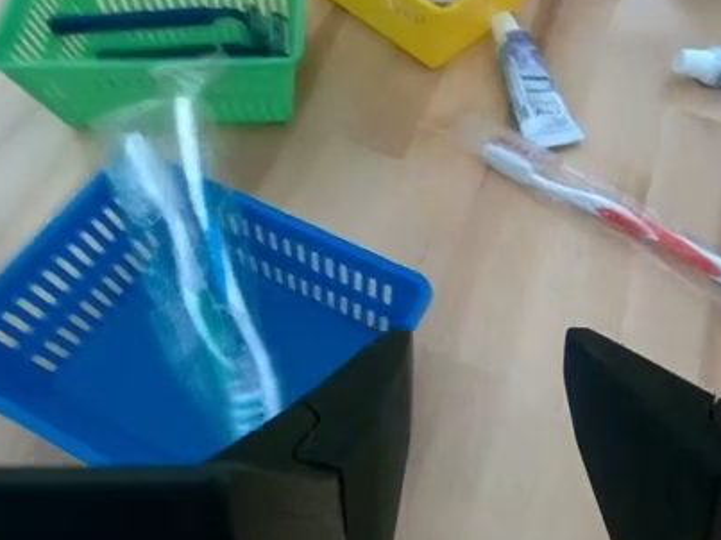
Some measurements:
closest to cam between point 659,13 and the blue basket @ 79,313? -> the blue basket @ 79,313
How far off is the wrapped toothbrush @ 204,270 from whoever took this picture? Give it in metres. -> 0.246 metres
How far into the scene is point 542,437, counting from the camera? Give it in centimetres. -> 25.3 centimetres
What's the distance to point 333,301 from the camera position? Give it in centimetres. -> 27.3 centimetres
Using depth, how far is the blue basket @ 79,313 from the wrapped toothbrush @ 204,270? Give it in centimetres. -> 6.9 centimetres
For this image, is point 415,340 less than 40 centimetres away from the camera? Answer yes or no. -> yes
